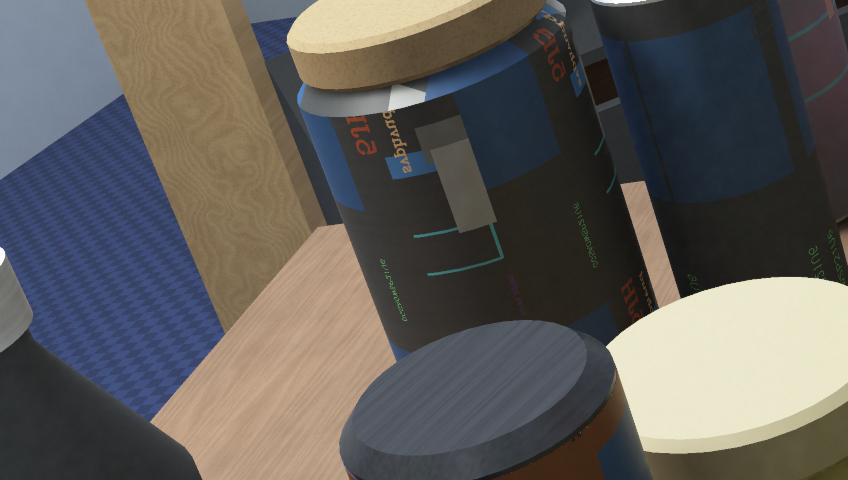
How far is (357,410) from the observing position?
33.2cm

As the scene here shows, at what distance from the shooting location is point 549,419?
1.011 feet

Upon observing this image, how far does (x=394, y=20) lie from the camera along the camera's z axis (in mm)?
493

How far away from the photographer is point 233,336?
72.4cm

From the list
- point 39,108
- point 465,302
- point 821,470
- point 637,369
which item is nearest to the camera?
point 821,470

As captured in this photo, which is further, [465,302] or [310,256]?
[310,256]

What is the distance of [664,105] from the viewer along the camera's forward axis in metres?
0.523

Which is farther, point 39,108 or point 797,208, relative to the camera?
point 39,108

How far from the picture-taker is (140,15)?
2545 millimetres

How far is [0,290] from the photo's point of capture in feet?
1.068

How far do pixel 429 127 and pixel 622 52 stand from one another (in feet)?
0.232

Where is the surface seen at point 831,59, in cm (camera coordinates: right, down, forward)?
(14.0, -6.2, 61.7)

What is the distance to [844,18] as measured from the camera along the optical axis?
1294 mm

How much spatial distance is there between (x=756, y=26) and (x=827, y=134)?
11.6cm

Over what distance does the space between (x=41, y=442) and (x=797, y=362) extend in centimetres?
15.2

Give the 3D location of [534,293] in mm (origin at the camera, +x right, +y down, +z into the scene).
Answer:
(31, 15, 510)

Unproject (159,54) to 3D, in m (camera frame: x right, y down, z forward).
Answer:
(-0.379, -0.266, 2.566)

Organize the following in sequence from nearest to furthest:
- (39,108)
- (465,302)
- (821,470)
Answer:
(821,470)
(465,302)
(39,108)

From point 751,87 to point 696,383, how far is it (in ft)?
0.555

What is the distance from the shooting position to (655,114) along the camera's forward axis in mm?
527

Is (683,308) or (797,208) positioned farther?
(797,208)

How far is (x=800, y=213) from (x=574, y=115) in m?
0.081
